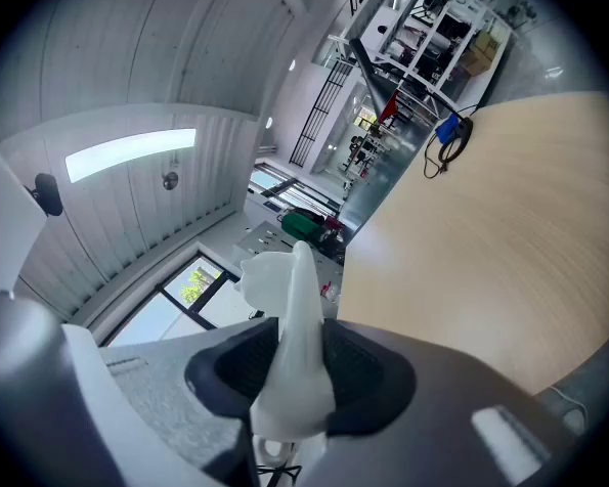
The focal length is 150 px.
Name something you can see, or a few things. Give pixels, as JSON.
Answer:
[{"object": "soap dish", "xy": [293, 323]}]

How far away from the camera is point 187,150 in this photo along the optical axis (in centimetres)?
136.6

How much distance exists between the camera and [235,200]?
2765mm

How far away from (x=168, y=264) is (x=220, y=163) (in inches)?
63.85

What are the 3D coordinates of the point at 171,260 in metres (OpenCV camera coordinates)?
(-1.789, 0.228, 1.699)

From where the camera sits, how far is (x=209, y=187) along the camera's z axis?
6.855ft

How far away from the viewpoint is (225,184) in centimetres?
241.2

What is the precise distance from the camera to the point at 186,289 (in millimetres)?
1850

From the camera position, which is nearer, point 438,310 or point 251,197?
point 438,310

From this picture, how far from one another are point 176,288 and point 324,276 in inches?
84.87

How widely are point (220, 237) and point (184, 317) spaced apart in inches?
51.88

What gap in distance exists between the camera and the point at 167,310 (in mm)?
1564

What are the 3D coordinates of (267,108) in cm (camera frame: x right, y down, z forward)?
(-51.0, -190.7, 176.1)

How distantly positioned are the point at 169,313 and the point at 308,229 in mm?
2648

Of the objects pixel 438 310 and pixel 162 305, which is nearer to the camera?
pixel 438 310

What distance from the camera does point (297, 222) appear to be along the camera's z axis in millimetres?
2980

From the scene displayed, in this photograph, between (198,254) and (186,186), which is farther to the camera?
(198,254)

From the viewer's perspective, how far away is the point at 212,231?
2.355m
